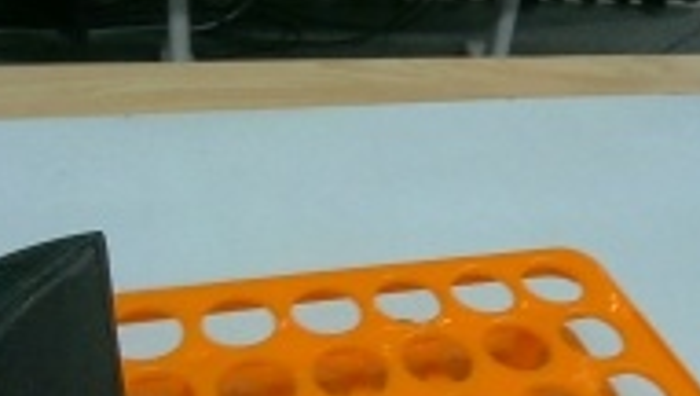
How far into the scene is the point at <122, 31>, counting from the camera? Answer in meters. The camera is 1.980 meters from the point at <122, 31>.
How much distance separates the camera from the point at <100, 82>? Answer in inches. Somewhere near 17.7 inches.
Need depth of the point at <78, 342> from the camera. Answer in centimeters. Roughly 8.1 centimeters from the viewpoint.
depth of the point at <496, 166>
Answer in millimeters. Roughly 375 millimeters.
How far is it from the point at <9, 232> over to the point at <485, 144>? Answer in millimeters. Roughly 214 millimeters in a straight line.
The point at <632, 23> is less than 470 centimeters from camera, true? yes
